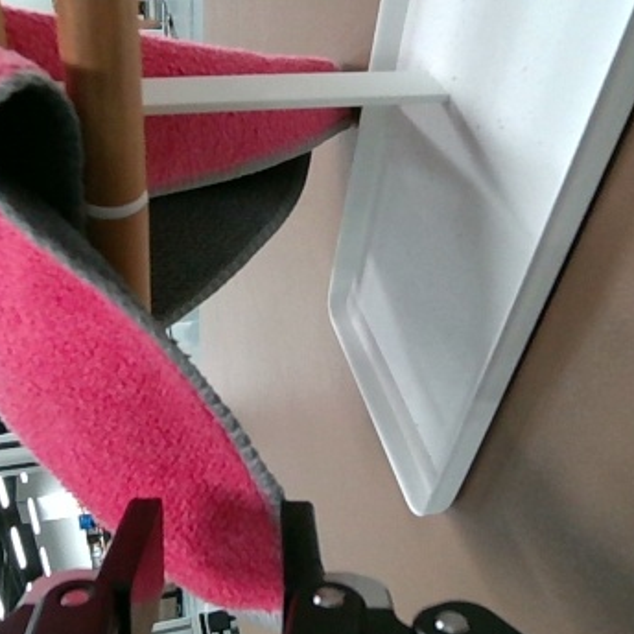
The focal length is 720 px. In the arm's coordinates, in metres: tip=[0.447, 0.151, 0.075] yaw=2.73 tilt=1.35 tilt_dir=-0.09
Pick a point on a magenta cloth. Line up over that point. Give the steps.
Magenta cloth: pixel (69, 360)
Spot straight below the gripper: (217, 541)
Error right in the image ~ -0.021 m
Error up in the image ~ 0.041 m
Image right, in the arm's axes = (cos(yaw), sin(yaw)) = (cos(2.73), sin(2.73)) = (-0.916, 0.400)
Image up, in the arm's axes = (-sin(yaw), cos(yaw)) = (-0.400, -0.916)
Move = error right * image right + error up * image up = -0.021 * (-0.916, 0.400) + 0.041 * (-0.400, -0.916) = (0.003, -0.046) m
New position = tip + move = (0.447, 0.151) + (0.003, -0.046) = (0.450, 0.105) m
Length of the move = sqrt(0.003**2 + (-0.046)**2) = 0.046 m
Lined up before the move (within 0.02 m)? 0.046 >= 0.02, so no
